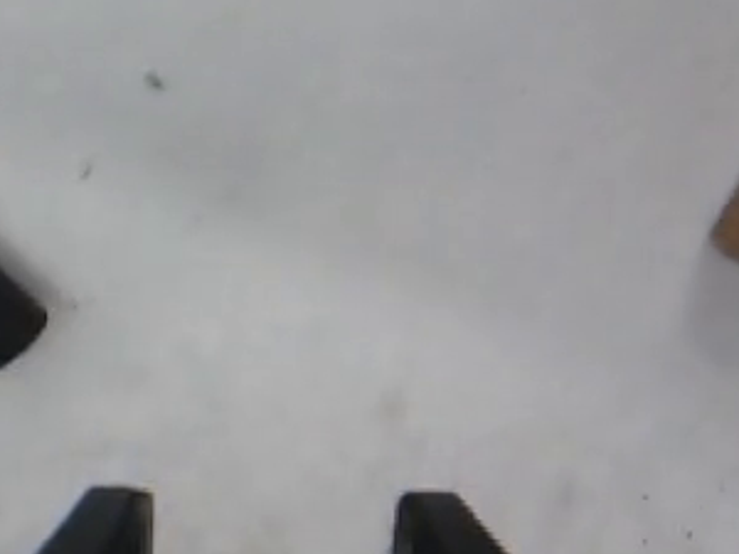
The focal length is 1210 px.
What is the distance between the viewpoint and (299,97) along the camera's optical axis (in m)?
0.263

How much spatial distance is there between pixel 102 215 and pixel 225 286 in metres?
0.032

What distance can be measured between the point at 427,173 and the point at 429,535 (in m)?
0.176

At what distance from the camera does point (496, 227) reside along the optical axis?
28.3cm

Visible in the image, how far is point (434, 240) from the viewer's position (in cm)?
28.1

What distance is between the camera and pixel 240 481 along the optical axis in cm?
29.2

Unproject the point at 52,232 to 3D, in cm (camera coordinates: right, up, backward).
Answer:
(-6.9, 1.0, -26.2)

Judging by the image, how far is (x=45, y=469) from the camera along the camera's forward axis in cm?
28.0

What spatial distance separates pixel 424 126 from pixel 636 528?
121 mm

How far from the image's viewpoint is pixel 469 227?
28.1 cm

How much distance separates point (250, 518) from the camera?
0.296 m

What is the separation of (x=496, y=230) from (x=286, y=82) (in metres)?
0.060

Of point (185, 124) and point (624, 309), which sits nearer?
point (185, 124)

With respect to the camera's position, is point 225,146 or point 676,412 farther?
point 676,412

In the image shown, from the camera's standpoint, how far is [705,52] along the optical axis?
0.916ft

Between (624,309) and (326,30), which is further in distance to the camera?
(624,309)

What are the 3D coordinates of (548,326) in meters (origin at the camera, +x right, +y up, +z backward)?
(0.042, -0.012, -0.294)

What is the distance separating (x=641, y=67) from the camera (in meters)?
0.277

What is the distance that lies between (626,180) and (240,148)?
0.090 metres

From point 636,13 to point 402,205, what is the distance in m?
0.066

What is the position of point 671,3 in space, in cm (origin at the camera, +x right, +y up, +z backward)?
(6.6, 6.0, -27.3)
